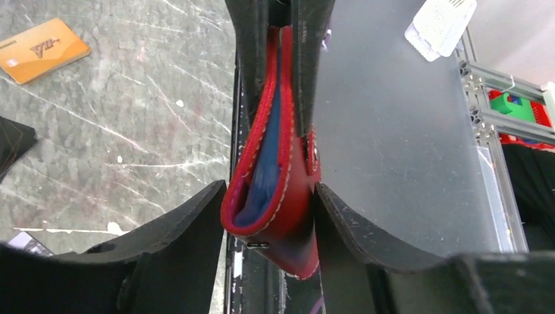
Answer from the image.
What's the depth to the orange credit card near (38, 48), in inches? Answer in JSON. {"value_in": 15.1}
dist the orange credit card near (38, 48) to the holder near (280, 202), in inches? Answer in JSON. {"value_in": 17.0}
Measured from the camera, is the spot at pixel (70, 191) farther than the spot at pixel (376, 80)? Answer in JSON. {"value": false}
